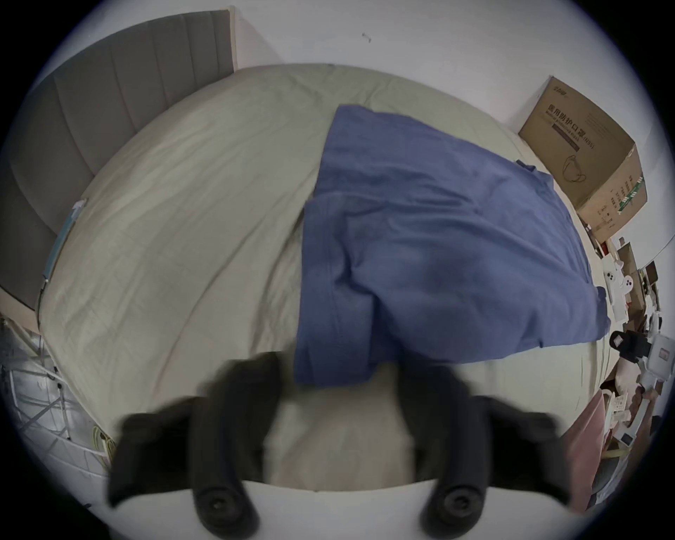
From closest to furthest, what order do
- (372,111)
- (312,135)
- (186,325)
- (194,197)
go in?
(186,325)
(194,197)
(312,135)
(372,111)

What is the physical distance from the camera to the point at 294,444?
8.6 centimetres

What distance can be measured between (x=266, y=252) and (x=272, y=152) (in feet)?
0.42

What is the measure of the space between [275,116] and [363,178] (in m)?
0.19

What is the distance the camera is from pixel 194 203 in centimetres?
14.7

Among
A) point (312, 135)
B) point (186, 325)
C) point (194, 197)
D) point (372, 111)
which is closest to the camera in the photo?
point (186, 325)

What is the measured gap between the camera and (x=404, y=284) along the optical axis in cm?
13.1

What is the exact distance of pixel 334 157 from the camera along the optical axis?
0.19 metres

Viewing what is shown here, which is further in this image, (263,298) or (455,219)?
(455,219)

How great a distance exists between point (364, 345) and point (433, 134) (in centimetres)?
34.4

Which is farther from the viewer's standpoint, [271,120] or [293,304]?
[271,120]

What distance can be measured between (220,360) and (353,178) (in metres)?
0.18

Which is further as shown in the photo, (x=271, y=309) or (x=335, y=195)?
(x=335, y=195)

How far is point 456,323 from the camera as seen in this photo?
0.446 ft

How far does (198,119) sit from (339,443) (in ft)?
1.55

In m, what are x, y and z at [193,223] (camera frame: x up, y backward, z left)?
(0.040, -0.138, 0.122)

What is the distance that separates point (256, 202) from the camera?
152 mm

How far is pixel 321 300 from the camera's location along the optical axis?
4.77 inches

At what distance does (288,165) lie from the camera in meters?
0.18

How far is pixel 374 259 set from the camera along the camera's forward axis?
5.35 inches

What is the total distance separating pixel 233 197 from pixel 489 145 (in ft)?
1.72

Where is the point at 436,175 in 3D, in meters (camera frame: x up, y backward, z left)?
(0.113, -0.200, -0.116)

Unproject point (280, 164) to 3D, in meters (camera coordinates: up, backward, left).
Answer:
(0.106, -0.176, 0.058)
